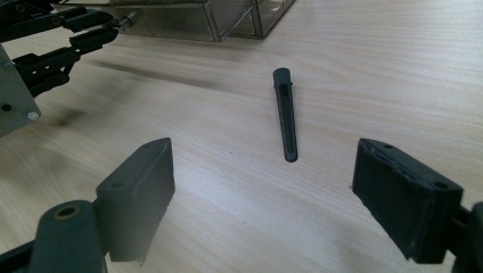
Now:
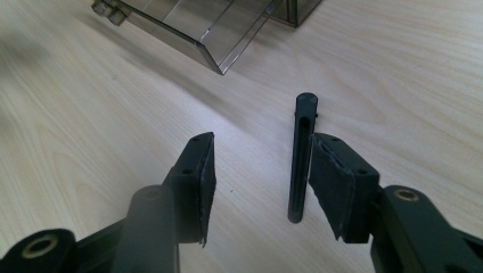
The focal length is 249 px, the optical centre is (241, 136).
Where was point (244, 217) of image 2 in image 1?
[246, 169]
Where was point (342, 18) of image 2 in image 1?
[296, 29]
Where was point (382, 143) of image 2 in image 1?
[347, 94]
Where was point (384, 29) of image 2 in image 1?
[328, 29]
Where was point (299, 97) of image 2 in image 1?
[275, 71]
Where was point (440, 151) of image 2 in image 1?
[391, 89]
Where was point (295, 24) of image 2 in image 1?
[261, 36]
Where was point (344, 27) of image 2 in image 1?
[299, 33]
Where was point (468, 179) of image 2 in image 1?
[416, 100]
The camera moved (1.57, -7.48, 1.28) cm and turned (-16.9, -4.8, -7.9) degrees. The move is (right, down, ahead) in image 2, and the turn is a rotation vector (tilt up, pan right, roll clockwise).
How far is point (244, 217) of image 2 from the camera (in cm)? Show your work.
Match in image 1: (246, 169)
Lens distortion: small
Corrected for the turn = (246, 169) rotated by (16.9, 4.8, 7.9) degrees = (268, 97)
Shift in y = 97 - 217 = -120 px
Pixels from centre = 97 - 136 = -39 px
Depth = (focal length × move down - pixels from centre × move ahead) / shift = (249 × (-7.48) - (-39) × 1.28) / (-120) = (-1862.52 - (-49.92)) / (-120) = -1812.6 / (-120) = 15.1 cm
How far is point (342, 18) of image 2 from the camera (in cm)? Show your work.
Match in image 1: (296, 29)
Lens distortion: small
Corrected for the turn = (296, 29) rotated by (16.9, 4.8, 7.9) degrees = (355, -66)
Shift in y = -66 - 18 = -84 px
Pixels from centre = -66 - 136 = -202 px
Depth = (focal length × move down - pixels from centre × move ahead) / shift = (249 × (-7.48) - (-202) × 1.28) / (-84) = (-1862.52 - (-258.56)) / (-84) = -1603.96 / (-84) = 19.1 cm
